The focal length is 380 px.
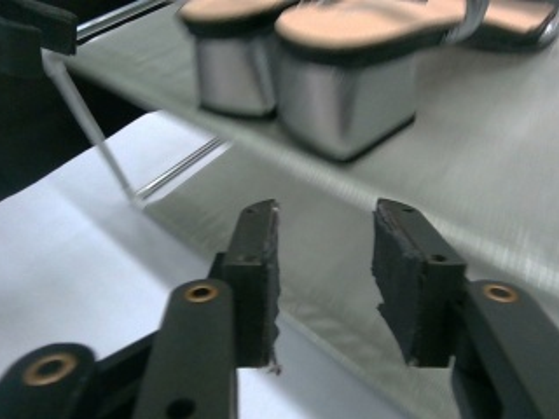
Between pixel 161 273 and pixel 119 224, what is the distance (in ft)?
0.321

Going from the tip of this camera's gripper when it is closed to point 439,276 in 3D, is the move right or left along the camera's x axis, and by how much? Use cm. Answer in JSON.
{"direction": "right", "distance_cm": 1.9}

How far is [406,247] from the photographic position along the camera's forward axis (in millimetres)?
83

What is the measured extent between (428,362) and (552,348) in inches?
1.18

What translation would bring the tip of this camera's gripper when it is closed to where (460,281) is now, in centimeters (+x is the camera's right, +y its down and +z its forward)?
(2.3, 0.8, -3.7)

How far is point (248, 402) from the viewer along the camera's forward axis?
0.929ft

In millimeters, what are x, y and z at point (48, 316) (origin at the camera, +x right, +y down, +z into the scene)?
(-220, 102, 368)

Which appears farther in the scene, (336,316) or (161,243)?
(161,243)

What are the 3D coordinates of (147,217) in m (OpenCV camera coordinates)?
(-0.149, 0.009, 0.437)

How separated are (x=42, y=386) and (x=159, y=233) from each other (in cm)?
37.7

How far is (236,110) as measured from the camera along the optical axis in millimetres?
203

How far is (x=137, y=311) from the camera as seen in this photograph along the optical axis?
354mm

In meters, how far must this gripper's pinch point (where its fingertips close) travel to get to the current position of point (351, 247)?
0.255

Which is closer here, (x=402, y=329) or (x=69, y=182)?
(x=402, y=329)

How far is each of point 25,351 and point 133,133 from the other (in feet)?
1.049

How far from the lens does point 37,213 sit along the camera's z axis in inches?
18.65

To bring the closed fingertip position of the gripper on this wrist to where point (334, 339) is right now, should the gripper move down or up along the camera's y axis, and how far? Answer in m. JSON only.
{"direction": "down", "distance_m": 0.097}

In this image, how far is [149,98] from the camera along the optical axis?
0.235 meters

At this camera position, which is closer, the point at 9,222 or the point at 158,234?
the point at 158,234

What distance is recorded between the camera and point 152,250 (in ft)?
1.318

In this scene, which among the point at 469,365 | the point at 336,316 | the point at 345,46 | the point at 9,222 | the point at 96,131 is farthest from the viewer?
the point at 9,222

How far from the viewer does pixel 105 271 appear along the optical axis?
1.290ft

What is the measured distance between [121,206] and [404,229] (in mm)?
426

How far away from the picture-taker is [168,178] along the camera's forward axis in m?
0.470

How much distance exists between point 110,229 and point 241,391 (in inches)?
9.66

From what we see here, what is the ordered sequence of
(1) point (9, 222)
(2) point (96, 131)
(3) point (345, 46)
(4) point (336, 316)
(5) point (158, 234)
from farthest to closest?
(1) point (9, 222), (5) point (158, 234), (2) point (96, 131), (4) point (336, 316), (3) point (345, 46)

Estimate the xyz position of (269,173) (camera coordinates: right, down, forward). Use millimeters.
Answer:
(-11, -42, 448)
